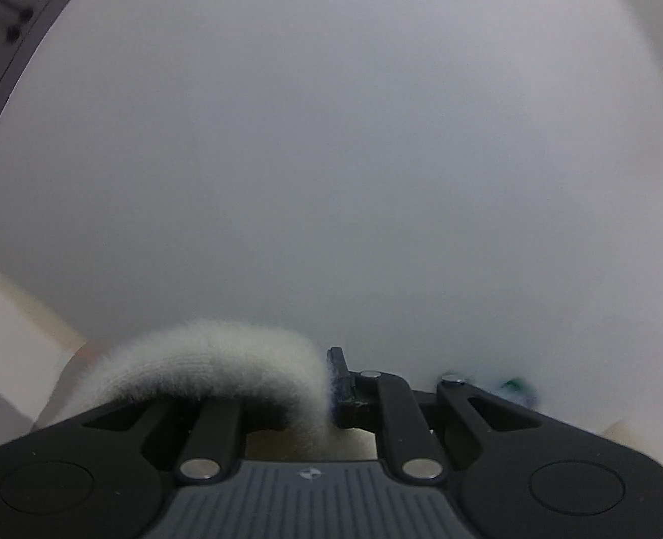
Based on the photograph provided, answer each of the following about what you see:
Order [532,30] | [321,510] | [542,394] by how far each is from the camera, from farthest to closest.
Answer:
[542,394] > [532,30] > [321,510]

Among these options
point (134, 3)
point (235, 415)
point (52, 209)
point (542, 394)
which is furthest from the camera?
point (542, 394)

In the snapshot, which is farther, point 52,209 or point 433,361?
point 433,361

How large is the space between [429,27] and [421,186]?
427mm

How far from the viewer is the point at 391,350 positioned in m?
1.08

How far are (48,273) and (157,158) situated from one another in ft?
1.40

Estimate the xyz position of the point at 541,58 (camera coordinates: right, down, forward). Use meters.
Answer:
(0.643, -0.632, 0.888)

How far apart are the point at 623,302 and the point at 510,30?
1082 mm

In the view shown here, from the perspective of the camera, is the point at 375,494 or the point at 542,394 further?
the point at 542,394

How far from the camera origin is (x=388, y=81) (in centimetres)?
83.6

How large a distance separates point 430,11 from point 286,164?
558 mm

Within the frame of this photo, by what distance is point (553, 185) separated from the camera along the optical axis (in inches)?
40.59

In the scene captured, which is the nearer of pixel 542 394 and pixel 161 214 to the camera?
pixel 161 214

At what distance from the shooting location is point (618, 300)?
3.949ft

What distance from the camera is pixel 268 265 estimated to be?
0.92 metres

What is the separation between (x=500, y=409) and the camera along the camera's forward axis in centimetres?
8.3

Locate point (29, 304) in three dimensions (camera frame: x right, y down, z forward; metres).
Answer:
(-0.388, 0.046, 0.374)

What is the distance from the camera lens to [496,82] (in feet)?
2.92

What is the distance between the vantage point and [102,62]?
666 mm

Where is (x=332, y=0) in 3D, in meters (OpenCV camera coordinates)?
(0.010, -0.638, 0.738)

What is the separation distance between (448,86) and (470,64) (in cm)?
10.3

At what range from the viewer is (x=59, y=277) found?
0.80 m

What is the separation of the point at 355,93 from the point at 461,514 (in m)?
0.91
